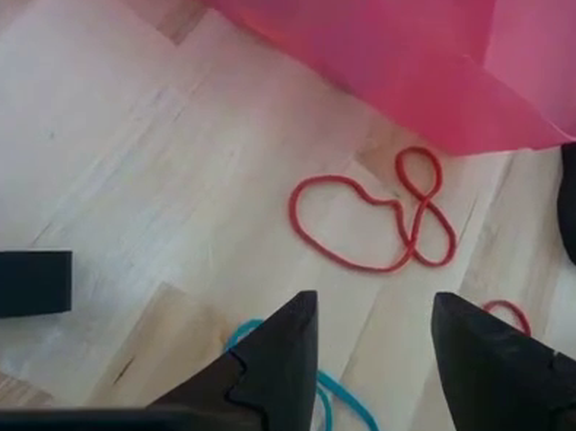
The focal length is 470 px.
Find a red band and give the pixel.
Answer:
(368, 226)

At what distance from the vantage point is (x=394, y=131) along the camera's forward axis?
23.7cm

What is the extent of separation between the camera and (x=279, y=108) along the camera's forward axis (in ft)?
0.684

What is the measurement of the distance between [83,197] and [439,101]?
0.148 metres

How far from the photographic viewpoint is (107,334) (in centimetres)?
16.6

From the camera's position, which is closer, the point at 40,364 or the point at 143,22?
the point at 40,364

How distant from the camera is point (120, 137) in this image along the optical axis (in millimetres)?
177

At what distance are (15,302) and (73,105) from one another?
0.229 ft

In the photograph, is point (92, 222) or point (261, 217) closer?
point (92, 222)

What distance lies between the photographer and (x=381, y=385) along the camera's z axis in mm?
211

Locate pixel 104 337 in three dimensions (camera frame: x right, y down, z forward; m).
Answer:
(-0.062, 0.041, 0.165)

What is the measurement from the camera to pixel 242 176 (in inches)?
7.72

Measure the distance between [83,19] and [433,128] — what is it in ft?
0.516

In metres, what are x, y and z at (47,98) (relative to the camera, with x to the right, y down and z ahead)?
(-0.081, -0.039, 0.168)

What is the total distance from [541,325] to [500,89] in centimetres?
16.1

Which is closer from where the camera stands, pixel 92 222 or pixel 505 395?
pixel 505 395

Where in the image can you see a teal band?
(339,406)

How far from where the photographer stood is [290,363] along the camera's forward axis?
72 millimetres

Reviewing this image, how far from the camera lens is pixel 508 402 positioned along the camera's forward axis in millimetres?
66
